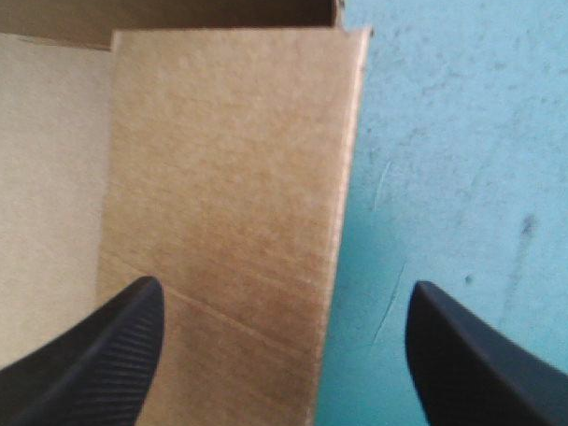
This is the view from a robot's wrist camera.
Is it the case that the spot at <95, 267> lies farther from the camera than the spot at <467, 319>? (yes/no)
=> Yes
So how far away from us is the spot at <14, 250> in this picture in millimetres? Number only.
=> 245
How far from the spot at <49, 72> is the spot at <375, 161> in millimetres? Number only.
=> 172
Quick one: depth of the spot at <556, 287> in millimetres? Number only.
=> 227
